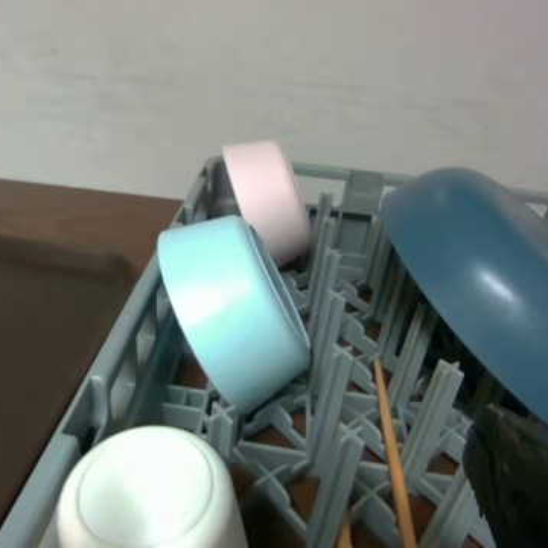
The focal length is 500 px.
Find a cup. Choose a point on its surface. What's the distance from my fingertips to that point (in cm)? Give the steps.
Where the fingertips would meet: at (214, 452), depth ≈ 9.5 cm
Cup: at (140, 490), depth ≈ 15.8 cm
Ahead = object depth − fingertip depth = 15.8 − 9.5 = 6.3 cm
Right of the fingertips ≈ -2.4 cm
Down from the fingertips ≈ 3.6 cm
Straight-line distance = √(ahead² + right² + down²) = √(6.3² + (-2.4)² + 3.6²) = 7.6 cm
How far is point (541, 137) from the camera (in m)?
0.538
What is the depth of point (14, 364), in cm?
35.0
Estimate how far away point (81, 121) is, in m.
0.602
